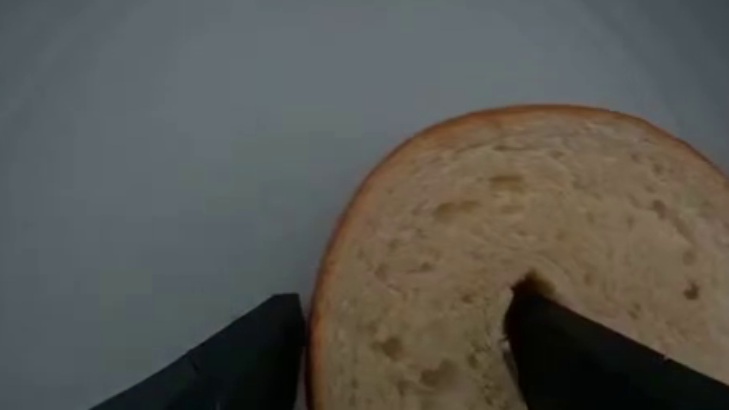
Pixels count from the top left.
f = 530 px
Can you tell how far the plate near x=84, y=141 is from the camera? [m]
around 0.11 meters
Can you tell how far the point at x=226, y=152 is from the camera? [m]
around 0.11 meters
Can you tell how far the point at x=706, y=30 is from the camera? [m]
around 0.13 meters
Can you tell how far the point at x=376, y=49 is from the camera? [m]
around 0.12 meters
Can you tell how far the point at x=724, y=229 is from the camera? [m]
around 0.10 meters
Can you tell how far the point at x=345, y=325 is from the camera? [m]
around 0.09 meters
